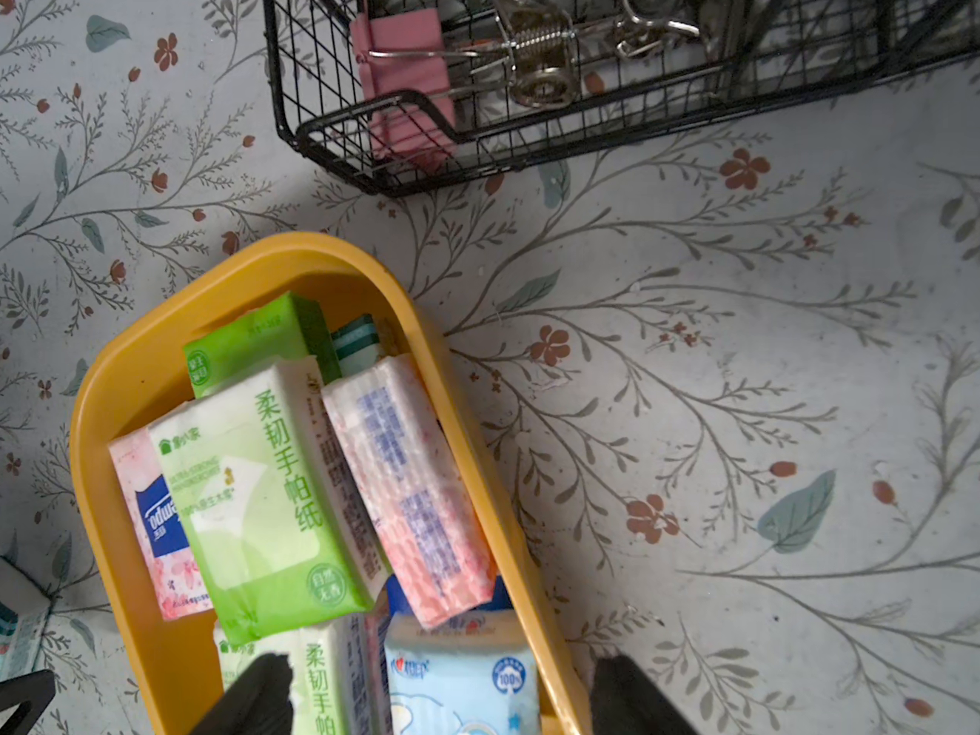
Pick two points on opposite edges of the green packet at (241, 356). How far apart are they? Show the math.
True span ≈ 5.7 cm
Opposite edges: (188, 371), (328, 332)
Apparent span = √((328 − 188)² + (371 − 332)²) = 145 px
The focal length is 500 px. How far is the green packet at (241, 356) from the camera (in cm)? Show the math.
Depth = focal length × true span ÷ apparent span = 500 × 5.7 ÷ 145 = 19.7 cm
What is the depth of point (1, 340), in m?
0.322
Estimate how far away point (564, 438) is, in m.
0.214
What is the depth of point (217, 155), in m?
0.262
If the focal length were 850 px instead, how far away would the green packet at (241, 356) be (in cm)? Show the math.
Depth = focal length × true span ÷ apparent span = 850 × 5.7 ÷ 145 = 33.4 cm
